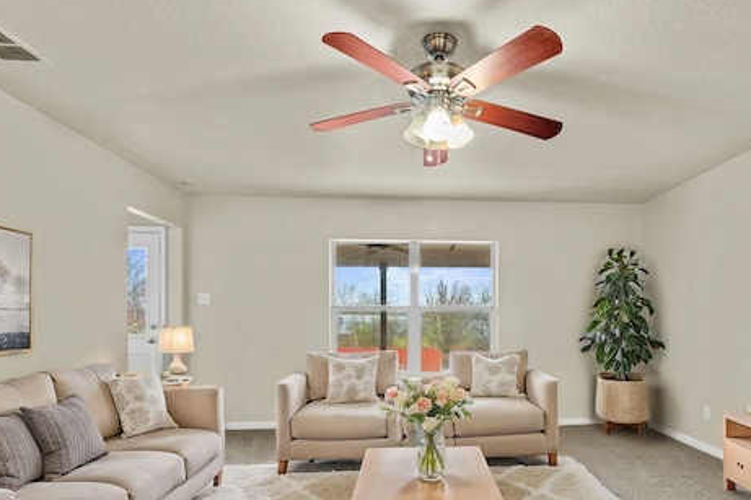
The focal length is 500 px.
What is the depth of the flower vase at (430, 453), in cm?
262.5
